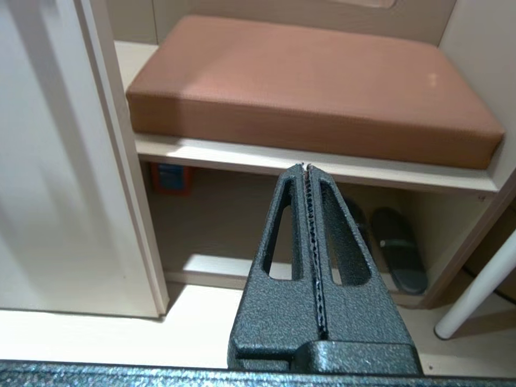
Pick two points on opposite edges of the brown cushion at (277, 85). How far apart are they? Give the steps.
Actual span ≈ 65.7 cm
Endpoints: (141, 70), (487, 108)
Apparent span = sqrt((487 - 141)^2 + (108 - 70)^2) = 348 px
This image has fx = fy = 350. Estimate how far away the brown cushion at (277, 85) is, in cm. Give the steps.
Depth = focal length * actual span / apparent span = 350 * 65.7 / 348 = 66.1 cm
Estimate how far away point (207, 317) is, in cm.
83.5
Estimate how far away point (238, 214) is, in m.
0.985
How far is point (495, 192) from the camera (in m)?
0.623
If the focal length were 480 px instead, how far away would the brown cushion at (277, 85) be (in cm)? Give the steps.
Depth = focal length * actual span / apparent span = 480 * 65.7 / 348 = 90.6 cm
